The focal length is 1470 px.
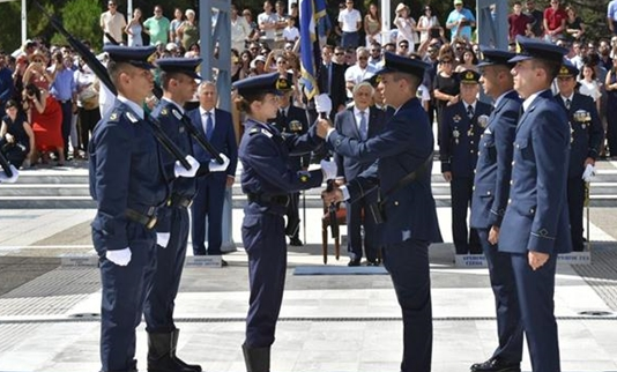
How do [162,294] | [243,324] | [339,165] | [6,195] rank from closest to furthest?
[162,294] < [243,324] < [339,165] < [6,195]

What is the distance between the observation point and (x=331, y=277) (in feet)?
48.9

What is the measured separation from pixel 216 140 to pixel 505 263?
19.8 ft

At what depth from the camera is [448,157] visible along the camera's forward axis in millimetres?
16259

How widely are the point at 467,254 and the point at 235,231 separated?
4042 millimetres

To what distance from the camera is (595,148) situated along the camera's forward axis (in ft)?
53.9

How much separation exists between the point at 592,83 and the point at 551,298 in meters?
17.0

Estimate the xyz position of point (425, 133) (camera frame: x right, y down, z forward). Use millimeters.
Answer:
(747, -335, 9387)

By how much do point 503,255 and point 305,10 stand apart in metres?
3.75

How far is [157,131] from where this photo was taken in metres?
8.85

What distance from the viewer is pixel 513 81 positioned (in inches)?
384

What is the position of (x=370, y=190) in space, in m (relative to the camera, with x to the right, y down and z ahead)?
(0.41, 0.03, 9.87)

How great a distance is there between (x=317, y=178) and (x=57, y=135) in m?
16.3

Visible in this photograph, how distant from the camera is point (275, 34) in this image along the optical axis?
106ft

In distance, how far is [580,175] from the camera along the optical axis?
639 inches

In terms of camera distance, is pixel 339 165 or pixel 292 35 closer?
pixel 339 165

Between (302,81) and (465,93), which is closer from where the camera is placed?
(302,81)

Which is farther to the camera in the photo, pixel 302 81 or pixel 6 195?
pixel 6 195

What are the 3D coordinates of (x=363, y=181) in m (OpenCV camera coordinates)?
(0.37, -0.03, 9.83)

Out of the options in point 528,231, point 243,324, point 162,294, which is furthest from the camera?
point 243,324

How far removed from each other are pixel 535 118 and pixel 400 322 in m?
3.94

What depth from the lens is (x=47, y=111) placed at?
82.4 feet

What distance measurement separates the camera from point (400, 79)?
9385mm
